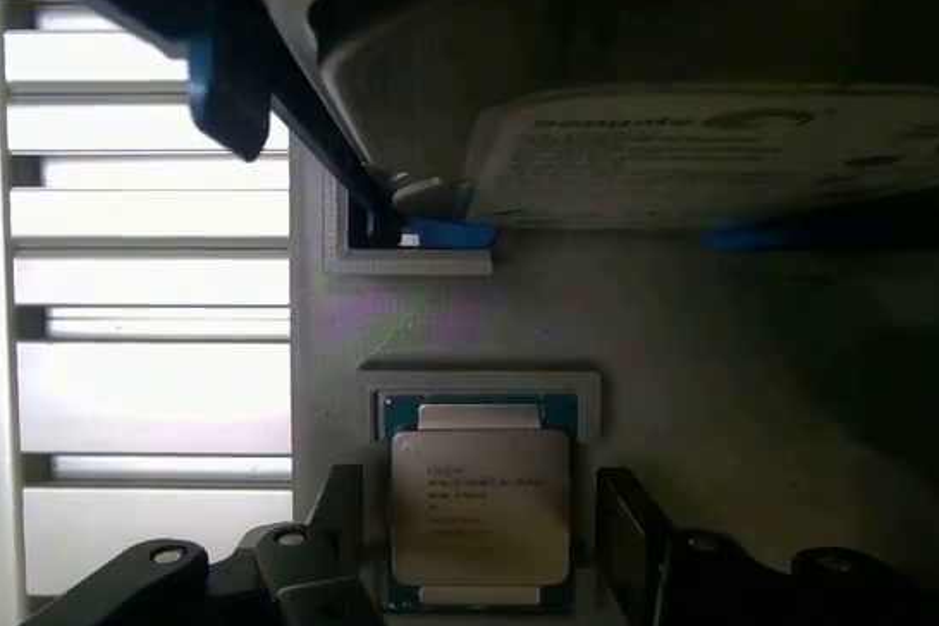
The range from the camera to the cpu is 15.8 cm.
Width-wise, the cpu comes in at 4.3 cm.
